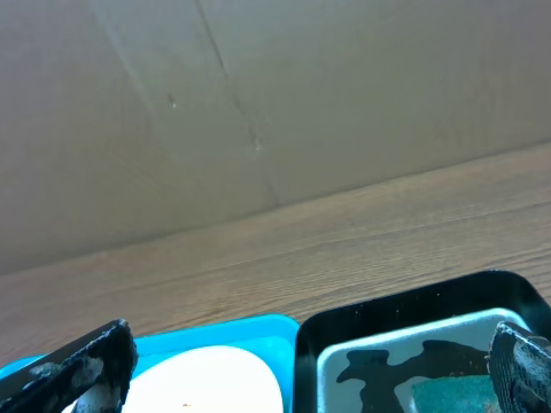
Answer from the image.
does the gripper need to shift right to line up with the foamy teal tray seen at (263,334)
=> no
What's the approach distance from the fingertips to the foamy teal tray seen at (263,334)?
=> 0.218 m
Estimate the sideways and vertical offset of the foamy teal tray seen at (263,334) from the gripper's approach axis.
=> left 0.049 m, then down 0.206 m
